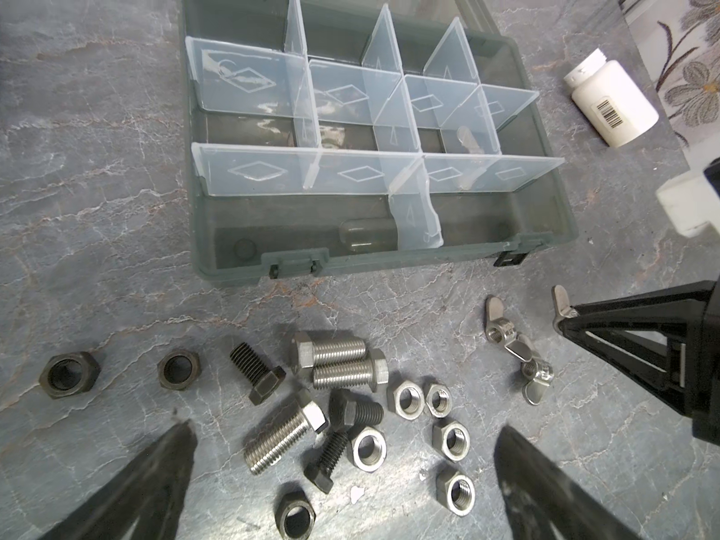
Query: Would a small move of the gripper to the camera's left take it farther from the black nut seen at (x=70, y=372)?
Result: No
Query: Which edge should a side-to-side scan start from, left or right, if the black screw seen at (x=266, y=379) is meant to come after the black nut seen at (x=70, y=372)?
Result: Left
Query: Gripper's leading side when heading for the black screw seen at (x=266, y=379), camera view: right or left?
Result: Left
